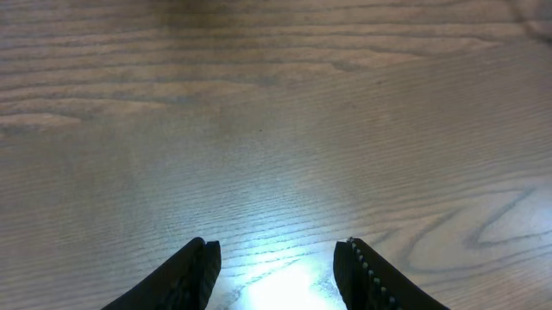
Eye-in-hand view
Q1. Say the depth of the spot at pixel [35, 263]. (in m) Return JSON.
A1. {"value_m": 0.248}

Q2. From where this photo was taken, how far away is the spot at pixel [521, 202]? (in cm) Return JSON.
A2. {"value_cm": 34.8}

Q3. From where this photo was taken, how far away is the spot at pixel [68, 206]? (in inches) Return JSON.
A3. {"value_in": 9.8}

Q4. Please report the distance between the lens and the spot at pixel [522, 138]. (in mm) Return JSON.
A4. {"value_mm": 339}

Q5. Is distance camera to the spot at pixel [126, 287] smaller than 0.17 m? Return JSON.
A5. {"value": false}

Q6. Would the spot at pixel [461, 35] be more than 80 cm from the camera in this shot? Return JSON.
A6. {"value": false}

